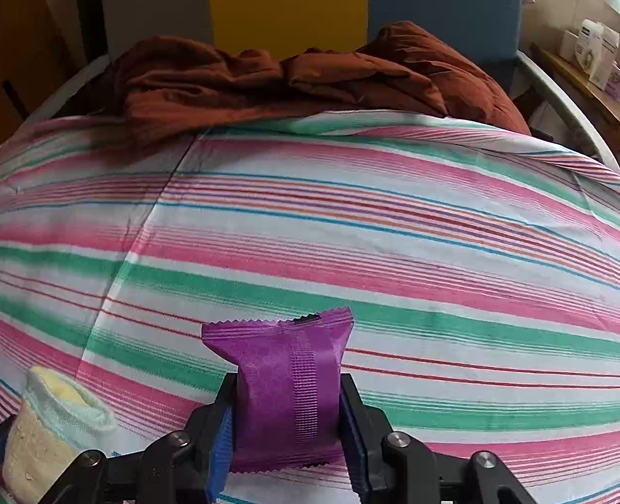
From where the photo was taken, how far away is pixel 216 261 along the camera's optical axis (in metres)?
0.158

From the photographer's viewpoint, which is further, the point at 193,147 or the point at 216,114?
the point at 193,147

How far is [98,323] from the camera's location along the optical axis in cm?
13.6

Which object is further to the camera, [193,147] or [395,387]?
[193,147]

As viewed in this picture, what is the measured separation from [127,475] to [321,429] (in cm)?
6.5

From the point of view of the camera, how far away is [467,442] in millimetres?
106

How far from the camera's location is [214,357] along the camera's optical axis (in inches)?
5.08

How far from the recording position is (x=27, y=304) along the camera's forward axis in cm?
14.3

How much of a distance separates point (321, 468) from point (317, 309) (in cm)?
7.4

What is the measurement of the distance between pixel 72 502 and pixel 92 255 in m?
0.164

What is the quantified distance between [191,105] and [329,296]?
0.572ft

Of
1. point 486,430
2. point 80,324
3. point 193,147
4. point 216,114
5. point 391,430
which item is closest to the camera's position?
point 391,430

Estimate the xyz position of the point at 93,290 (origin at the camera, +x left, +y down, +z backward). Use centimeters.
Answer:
(13.0, 1.9, -14.8)

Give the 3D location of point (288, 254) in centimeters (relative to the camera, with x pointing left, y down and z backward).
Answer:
(1.1, 0.1, -16.0)

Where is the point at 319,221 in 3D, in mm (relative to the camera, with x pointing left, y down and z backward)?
(-5, -17, -173)

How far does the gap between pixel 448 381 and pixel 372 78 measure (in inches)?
8.29

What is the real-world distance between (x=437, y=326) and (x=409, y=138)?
0.489ft

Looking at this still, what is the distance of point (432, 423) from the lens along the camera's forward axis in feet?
0.368

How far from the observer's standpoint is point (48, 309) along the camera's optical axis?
140 mm

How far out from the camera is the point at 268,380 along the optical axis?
89mm

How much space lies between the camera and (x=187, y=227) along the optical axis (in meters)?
0.171

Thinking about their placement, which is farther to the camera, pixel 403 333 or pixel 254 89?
pixel 254 89

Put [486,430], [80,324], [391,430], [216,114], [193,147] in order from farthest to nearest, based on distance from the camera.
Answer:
[193,147], [216,114], [80,324], [486,430], [391,430]
